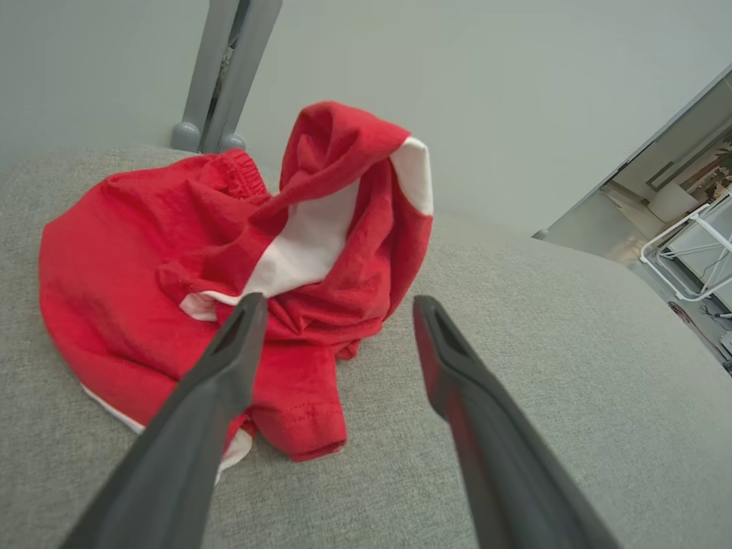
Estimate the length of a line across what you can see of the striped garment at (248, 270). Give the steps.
Real span ≈ 19.1 cm
Endpoints: (80, 199), (381, 327)
Span in pixels = √((381 − 80)² + (327 − 199)²) = 327 px
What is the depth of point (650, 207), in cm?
382.4
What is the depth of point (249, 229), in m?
0.178
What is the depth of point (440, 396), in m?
0.084
